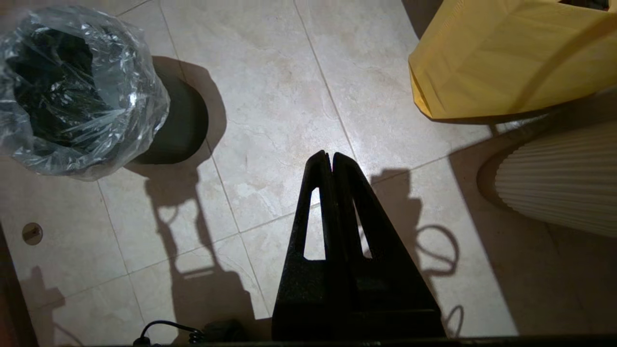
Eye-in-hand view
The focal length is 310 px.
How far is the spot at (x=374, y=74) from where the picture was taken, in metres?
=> Approximately 0.658 m.
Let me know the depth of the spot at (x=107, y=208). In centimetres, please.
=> Around 76.5 cm.
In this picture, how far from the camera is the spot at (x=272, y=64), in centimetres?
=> 69.6 cm, roughly.
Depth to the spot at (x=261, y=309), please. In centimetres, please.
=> 69.7 cm or so.
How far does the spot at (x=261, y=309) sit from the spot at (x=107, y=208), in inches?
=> 17.9 in or so.
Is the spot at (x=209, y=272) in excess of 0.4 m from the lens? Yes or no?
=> yes
